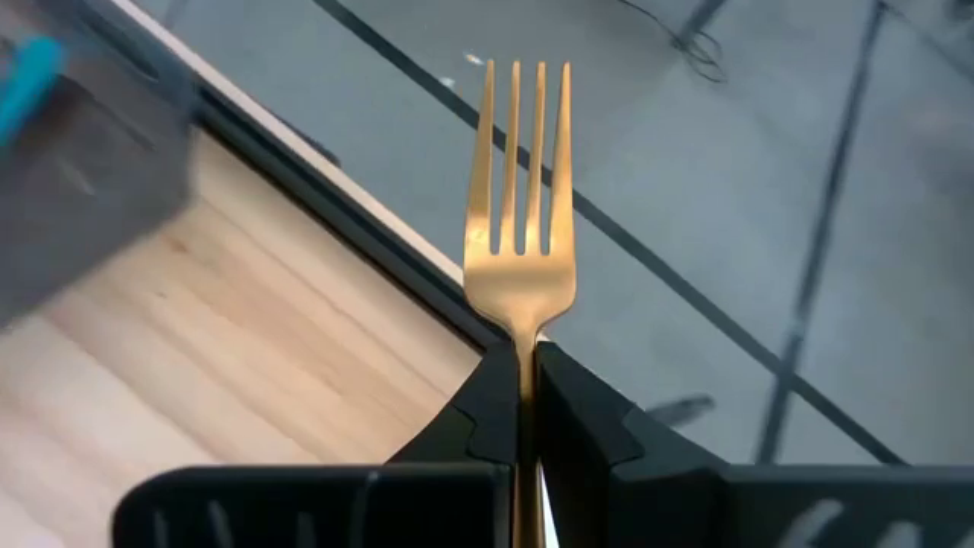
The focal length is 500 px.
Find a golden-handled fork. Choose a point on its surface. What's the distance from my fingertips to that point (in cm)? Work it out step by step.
Where the fingertips would meet: at (532, 361), depth ≈ 10.9 cm
Golden-handled fork: at (519, 286), depth ≈ 11.1 cm
Ahead = object depth - fingertip depth = 11.1 - 10.9 = 0.2 cm
Right of the fingertips ≈ -0.3 cm
Down from the fingertips ≈ -1.6 cm
Total distance = √(ahead² + right² + down²) = √(0.2² + (-0.3)² + (-1.6)²) = 1.6 cm
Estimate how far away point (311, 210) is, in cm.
30.8
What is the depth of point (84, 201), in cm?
26.2
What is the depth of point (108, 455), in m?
0.221
